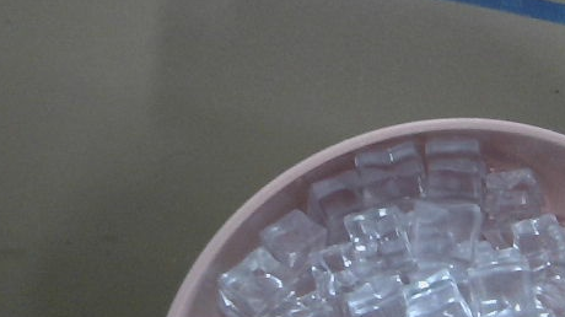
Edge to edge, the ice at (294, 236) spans 2 cm.
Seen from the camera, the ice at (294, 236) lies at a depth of 24 cm.
